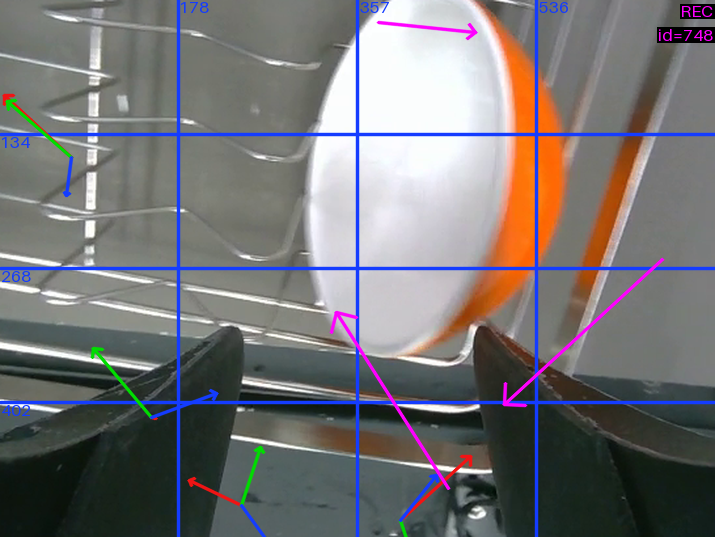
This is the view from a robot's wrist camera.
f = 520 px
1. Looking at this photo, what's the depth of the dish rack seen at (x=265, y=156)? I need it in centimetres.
~24.8 cm
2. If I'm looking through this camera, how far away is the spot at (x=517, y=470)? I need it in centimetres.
~10.6 cm
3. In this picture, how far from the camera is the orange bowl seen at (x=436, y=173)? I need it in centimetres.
~14.9 cm
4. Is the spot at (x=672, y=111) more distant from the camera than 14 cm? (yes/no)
yes
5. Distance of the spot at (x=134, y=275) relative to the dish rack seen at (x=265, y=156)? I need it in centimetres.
~9.4 cm
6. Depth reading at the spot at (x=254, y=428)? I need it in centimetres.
~29.4 cm
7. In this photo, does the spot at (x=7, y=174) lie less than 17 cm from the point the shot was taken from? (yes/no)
no
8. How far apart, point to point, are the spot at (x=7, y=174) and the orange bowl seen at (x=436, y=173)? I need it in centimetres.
~22.1 cm
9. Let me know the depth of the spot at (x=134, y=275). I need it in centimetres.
~26.9 cm
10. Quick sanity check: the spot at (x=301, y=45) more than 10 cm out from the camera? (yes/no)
yes
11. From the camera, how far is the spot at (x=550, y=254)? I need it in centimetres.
~26.6 cm
